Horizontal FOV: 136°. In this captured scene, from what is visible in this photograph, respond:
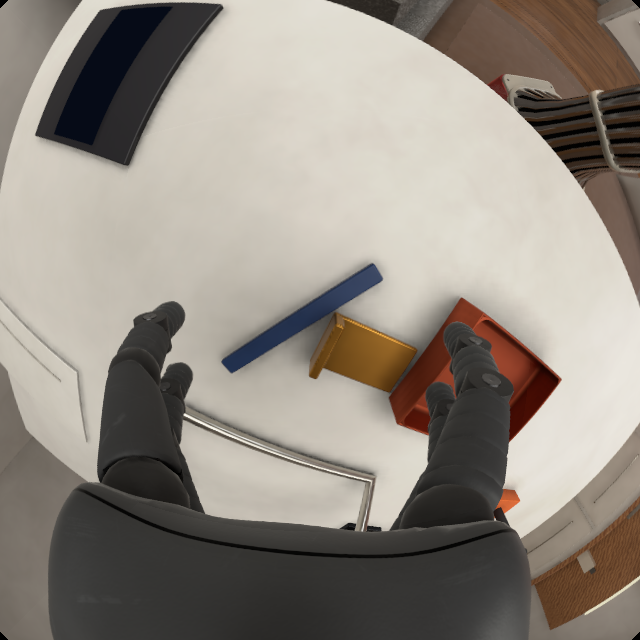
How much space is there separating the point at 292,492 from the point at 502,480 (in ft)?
1.17

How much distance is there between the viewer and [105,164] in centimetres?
16.9

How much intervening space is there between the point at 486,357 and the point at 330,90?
20.9 centimetres

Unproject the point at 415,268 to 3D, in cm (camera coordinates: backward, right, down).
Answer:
(-20.7, 7.8, -4.2)

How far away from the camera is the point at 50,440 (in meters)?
0.34

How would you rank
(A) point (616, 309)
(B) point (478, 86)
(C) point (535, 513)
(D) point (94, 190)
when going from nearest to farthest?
(B) point (478, 86), (D) point (94, 190), (A) point (616, 309), (C) point (535, 513)

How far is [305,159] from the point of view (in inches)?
6.98

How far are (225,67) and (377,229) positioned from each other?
7.60 inches

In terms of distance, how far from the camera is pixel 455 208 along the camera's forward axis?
187mm

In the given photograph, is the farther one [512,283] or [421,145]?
[512,283]

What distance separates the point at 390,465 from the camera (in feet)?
0.97

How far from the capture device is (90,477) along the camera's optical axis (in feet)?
1.23

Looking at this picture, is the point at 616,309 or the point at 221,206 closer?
the point at 221,206

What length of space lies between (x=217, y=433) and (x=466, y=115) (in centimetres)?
38.8

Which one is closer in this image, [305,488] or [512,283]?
[512,283]

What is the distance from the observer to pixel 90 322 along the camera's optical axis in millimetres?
230

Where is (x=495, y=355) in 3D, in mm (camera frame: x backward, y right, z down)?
(-234, 179, 36)

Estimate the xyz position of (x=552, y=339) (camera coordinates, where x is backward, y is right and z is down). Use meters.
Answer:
(-0.230, 0.270, 0.023)

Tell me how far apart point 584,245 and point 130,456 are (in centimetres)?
37.9

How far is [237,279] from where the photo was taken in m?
0.21

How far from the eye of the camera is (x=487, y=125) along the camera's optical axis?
15.6cm

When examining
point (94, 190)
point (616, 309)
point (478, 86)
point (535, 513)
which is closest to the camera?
point (478, 86)

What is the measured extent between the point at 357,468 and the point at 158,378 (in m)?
0.29
